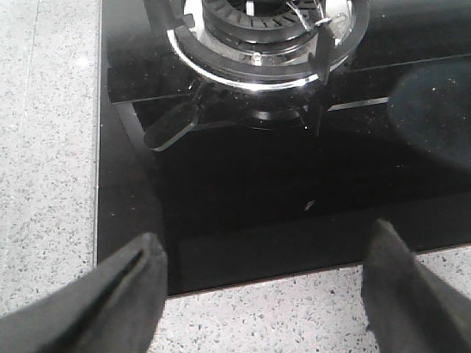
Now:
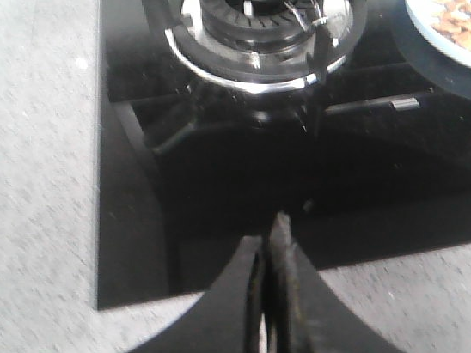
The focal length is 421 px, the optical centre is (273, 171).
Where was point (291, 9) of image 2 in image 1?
[294, 10]
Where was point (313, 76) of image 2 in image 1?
[315, 77]
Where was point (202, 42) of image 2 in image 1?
[204, 42]
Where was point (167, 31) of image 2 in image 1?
[169, 31]
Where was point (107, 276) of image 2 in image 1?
hidden
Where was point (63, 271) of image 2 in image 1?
[64, 271]
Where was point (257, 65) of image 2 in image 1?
[259, 66]
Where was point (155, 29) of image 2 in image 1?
[157, 29]
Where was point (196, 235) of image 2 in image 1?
[197, 235]
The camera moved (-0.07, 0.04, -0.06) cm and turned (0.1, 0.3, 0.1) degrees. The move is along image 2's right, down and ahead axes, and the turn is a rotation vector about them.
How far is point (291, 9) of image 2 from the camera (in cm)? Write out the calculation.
Same point in image 1: (294, 10)
Lens distortion: small
Without the rotation = (294, 10) rotated by (-0.1, -0.3, -0.1) degrees = (291, 11)
Parallax in y = 11 − 9 = 2 px, too small to triangulate
Estimated depth ≈ 32.4 cm
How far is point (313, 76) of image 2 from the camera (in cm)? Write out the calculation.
Same point in image 1: (315, 77)
Lens distortion: small
Without the rotation = (315, 77) rotated by (-0.1, -0.3, -0.1) degrees = (313, 78)
Parallax in y = 78 − 76 = 2 px, too small to triangulate
Estimated depth ≈ 35.2 cm
